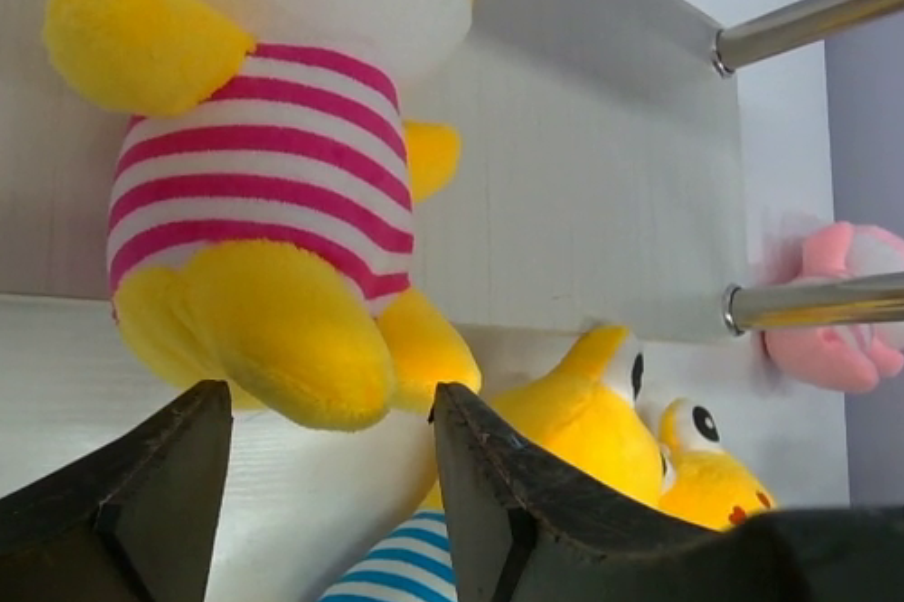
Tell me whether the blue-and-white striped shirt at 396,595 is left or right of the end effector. Right, no doubt.
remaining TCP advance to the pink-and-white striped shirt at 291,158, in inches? Roughly 1.3 inches ahead of the tips.
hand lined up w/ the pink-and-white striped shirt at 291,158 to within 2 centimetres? no
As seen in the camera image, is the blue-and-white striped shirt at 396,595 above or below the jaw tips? In the camera image, the blue-and-white striped shirt at 396,595 is below the jaw tips.
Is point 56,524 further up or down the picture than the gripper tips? Point 56,524 is further down in the picture.
